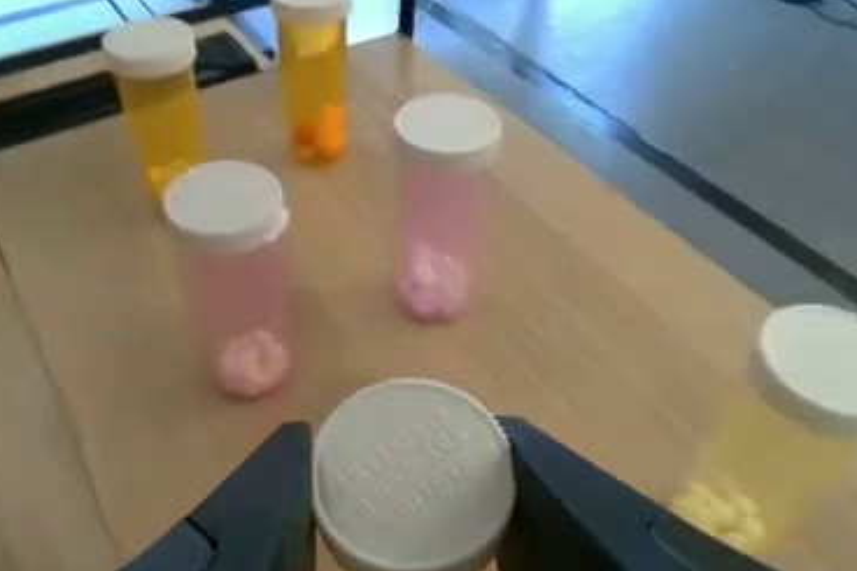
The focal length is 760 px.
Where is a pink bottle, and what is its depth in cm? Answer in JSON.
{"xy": [222, 201], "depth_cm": 16.8}
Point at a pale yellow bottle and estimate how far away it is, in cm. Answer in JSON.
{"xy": [834, 388], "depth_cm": 12.8}
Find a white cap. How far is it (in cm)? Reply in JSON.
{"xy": [415, 481], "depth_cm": 9.0}
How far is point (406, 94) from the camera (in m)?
0.32
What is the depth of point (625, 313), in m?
0.23
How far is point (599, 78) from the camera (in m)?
2.24
